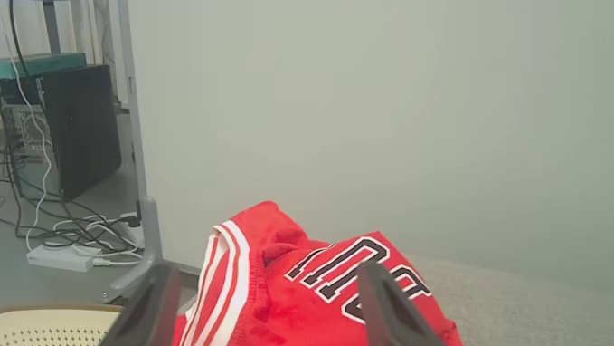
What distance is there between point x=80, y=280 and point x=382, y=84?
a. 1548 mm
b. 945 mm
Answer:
b
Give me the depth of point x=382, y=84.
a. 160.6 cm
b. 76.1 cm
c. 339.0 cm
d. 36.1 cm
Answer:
b
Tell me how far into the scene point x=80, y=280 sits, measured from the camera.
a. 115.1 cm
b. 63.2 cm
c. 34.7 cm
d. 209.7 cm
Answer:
a
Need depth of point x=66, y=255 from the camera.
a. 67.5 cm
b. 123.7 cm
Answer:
b
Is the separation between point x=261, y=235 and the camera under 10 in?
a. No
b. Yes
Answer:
a
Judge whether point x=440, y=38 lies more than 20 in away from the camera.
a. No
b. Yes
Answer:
b
